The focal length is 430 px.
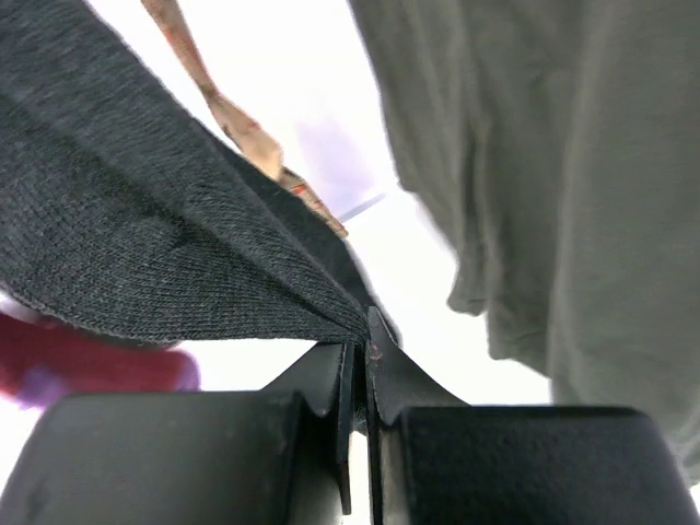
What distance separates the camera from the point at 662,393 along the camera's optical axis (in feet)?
0.586

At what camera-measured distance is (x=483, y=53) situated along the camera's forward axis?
0.722 feet

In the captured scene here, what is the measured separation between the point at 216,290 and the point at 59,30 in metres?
0.072

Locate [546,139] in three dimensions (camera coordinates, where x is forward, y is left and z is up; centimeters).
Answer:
(22.5, -10.1, 6.5)

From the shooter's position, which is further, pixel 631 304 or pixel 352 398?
pixel 631 304

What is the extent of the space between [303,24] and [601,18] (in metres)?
0.404

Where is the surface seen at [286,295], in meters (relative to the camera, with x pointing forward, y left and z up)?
(0.117, 0.019, -0.009)

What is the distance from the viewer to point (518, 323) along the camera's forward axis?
0.349m

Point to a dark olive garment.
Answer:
[569, 164]

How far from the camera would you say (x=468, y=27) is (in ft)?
0.712

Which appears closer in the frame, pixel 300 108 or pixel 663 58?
pixel 663 58

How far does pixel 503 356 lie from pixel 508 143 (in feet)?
0.693

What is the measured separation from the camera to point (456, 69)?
0.808 ft

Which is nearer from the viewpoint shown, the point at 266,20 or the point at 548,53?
the point at 548,53

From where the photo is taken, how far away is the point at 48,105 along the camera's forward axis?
0.328 feet

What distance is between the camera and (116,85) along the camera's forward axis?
0.347 feet

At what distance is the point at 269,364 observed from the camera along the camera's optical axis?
481 millimetres

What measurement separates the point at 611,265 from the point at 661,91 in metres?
0.072

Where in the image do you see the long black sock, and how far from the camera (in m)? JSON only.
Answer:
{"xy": [165, 252], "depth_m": 0.109}
